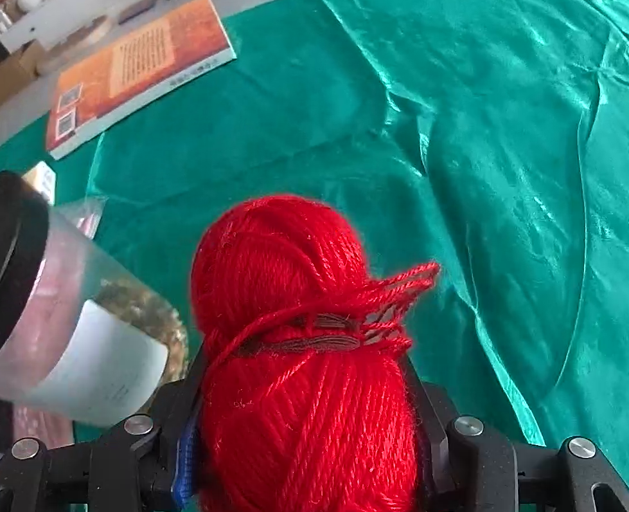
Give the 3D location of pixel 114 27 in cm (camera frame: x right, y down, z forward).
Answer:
(-125.9, -144.7, 197.7)

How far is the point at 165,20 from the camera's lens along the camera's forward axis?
35.3 cm

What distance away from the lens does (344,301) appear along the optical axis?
0.094 meters

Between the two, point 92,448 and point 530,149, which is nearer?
point 92,448

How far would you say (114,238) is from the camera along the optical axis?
241 millimetres

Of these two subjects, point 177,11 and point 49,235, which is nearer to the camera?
point 49,235

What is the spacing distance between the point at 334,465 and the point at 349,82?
9.74 inches

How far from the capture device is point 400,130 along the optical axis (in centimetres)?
22.2

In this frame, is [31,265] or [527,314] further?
[527,314]

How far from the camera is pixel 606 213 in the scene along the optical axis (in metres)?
0.164

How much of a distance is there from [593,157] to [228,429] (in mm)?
226

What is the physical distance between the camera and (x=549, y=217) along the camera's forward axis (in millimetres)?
172

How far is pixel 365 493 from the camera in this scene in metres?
0.066

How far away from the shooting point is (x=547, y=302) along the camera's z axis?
0.505 ft

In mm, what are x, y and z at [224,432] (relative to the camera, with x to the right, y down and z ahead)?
(-19, 37, 76)

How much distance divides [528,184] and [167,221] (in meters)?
0.212

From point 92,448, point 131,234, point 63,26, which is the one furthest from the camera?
point 63,26

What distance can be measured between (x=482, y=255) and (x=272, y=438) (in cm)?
13.7

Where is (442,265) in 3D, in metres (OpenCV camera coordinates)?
(0.059, 0.005, 0.175)

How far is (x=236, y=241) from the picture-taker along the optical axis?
4.06 inches

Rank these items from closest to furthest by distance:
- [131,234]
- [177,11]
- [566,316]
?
[566,316], [131,234], [177,11]

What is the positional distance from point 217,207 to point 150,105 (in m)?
0.157

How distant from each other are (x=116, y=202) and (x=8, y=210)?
167 mm
